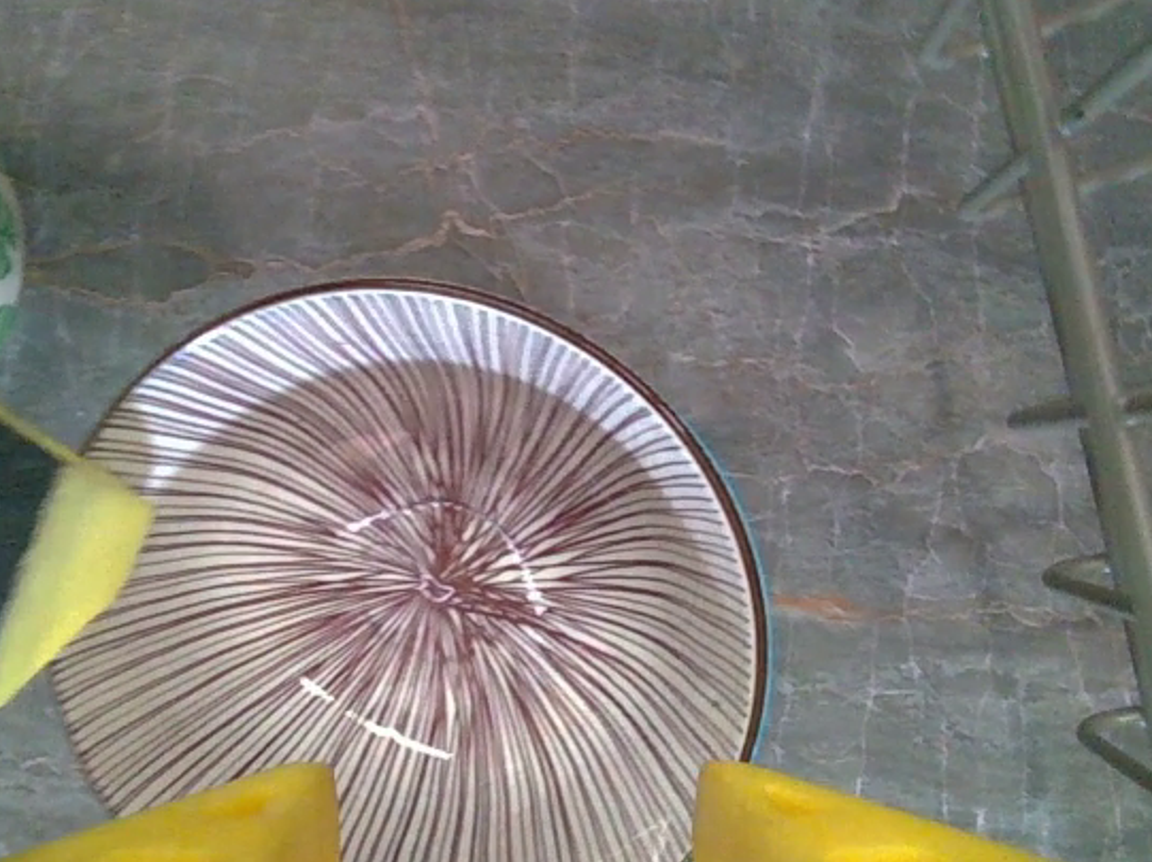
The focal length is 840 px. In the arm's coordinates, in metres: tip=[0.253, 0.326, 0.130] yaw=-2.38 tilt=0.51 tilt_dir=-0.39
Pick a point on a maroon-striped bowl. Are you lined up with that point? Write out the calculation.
Maroon-striped bowl: pixel (446, 569)
Where the gripper would land: (595, 674)
Gap right in the picture ≈ -0.032 m
Gap up in the picture ≈ 0.019 m
Picture right, in the arm's axes = (cos(yaw), sin(yaw)) = (cos(-2.38), sin(-2.38)) = (-0.724, -0.690)
Picture up, in the arm's axes = (-sin(yaw), cos(yaw)) = (0.690, -0.724)
Move = gap right × picture right + gap up × picture up = -0.032 × (-0.724, -0.690) + 0.019 × (0.690, -0.724) = (0.036, 0.008) m
Target = tip + move = (0.253, 0.326) + (0.036, 0.008) = (0.289, 0.334) m
Distance to move = √(0.036² + 0.008²) = 0.037 m
Lined up (within 0.02 m)? 0.037 ≥ 0.02, so no
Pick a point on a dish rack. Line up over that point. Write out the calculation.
Dish rack: pixel (1127, 579)
Where the gripper would land: (595, 674)
Gap right in the picture ≈ 0.111 m
Gap up in the picture ≈ 0.015 m
Picture right, in the arm's axes = (cos(yaw), sin(yaw)) = (cos(-2.38), sin(-2.38)) = (-0.724, -0.690)
Picture up, in the arm's axes = (-sin(yaw), cos(yaw)) = (0.690, -0.724)
Move = gap right × picture right + gap up × picture up = 0.111 × (-0.724, -0.690) + 0.015 × (0.690, -0.724) = (-0.070, -0.087) m
Target = tip + move = (0.253, 0.326) + (-0.070, -0.087) = (0.183, 0.239) m
Distance to move = √((-0.070)² + (-0.087)²) = 0.112 m
Lined up to begin with (within 0.02 m)? 0.112 ≥ 0.02, so no
